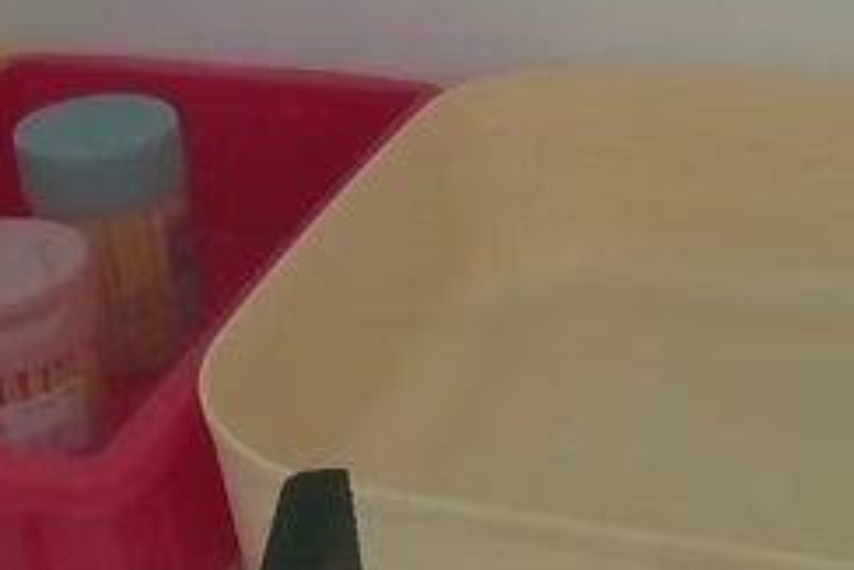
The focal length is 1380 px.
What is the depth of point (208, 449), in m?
0.345
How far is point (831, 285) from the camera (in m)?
0.495
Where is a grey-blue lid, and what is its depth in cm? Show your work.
Pixel: (99, 155)
Endpoints: (19, 168), (181, 141)
Apparent size = sqrt((181 - 19)^2 + (168 - 141)^2) = 164 px
Actual size ≈ 4.8 cm
Distance = focal length * actual size / apparent size = 1380 * 4.8 / 164 = 40.4 cm
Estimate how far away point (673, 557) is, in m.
0.267
